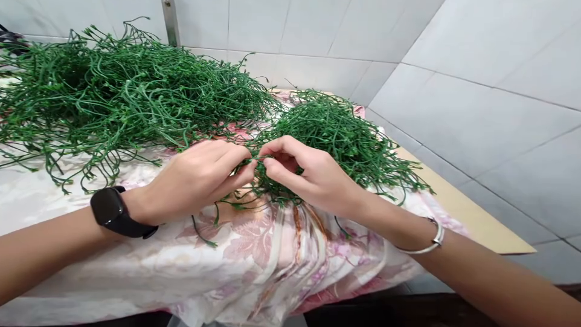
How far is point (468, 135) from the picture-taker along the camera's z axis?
21.27 inches

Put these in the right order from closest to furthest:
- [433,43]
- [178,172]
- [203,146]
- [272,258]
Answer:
[178,172], [203,146], [272,258], [433,43]

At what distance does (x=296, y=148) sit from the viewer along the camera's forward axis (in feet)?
0.582

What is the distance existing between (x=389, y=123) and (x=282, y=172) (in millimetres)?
652

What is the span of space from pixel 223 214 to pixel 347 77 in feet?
2.260

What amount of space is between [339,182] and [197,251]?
156 mm

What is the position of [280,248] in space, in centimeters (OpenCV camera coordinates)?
(-1.2, 10.9, 19.9)

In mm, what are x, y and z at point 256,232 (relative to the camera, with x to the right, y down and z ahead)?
(-36, 92, 202)

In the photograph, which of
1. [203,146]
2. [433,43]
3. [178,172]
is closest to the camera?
[178,172]

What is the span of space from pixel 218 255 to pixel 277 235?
6.2 centimetres

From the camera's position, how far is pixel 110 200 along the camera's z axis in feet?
0.425

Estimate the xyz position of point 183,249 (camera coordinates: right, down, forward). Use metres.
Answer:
(-0.101, 0.108, 0.173)

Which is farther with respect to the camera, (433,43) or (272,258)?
(433,43)

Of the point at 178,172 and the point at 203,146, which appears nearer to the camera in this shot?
the point at 178,172

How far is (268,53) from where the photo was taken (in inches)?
20.32

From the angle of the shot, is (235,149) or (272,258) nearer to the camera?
(235,149)

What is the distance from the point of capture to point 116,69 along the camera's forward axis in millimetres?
220

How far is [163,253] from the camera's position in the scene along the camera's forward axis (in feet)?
0.543

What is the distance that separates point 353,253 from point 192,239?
159 mm

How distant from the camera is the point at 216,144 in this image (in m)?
0.167

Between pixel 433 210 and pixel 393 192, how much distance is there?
0.047 meters

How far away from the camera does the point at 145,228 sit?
0.142 m

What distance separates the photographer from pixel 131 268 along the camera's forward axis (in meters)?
0.156
